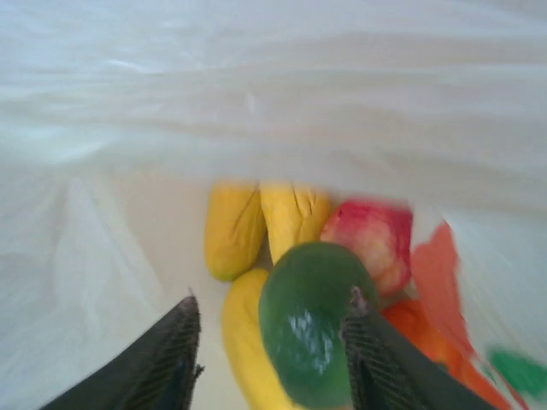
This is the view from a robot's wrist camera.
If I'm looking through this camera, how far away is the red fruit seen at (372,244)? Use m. I'd say 0.192 m.
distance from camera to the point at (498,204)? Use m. 0.231 m, roughly.
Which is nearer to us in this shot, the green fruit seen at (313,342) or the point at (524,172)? The green fruit seen at (313,342) is closer to the camera.
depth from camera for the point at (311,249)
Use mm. 179 mm from the camera.
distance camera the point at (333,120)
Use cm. It's 29.7 cm away.
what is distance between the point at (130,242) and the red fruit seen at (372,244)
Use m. roughly 0.232 m
